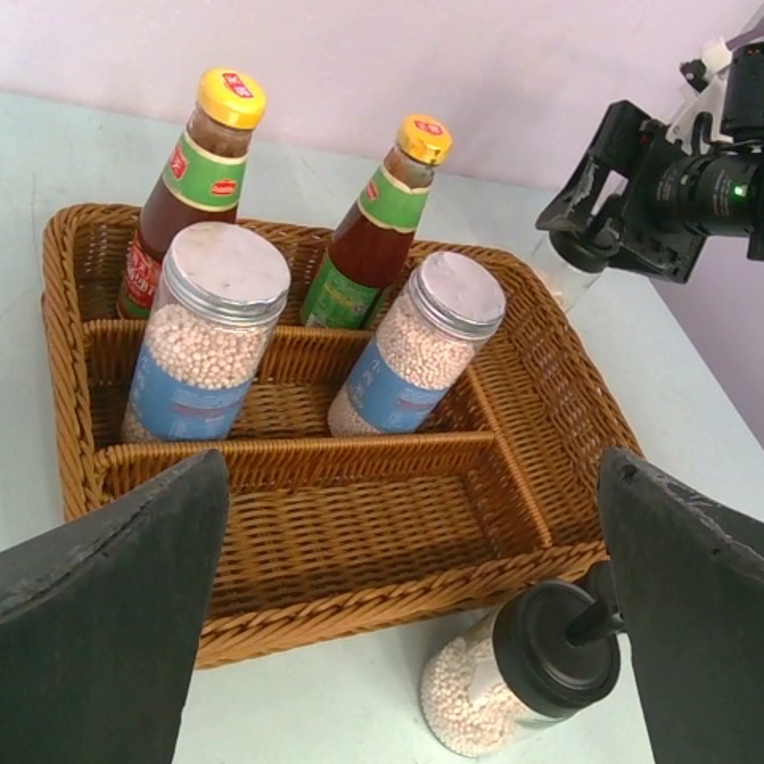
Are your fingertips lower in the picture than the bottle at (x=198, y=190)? Yes
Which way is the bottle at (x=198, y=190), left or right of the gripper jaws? Left
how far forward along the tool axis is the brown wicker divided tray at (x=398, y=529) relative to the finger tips 134 mm
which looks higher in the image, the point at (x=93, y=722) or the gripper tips The gripper tips
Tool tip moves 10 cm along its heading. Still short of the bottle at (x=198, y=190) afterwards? Yes
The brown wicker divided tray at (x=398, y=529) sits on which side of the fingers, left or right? Left
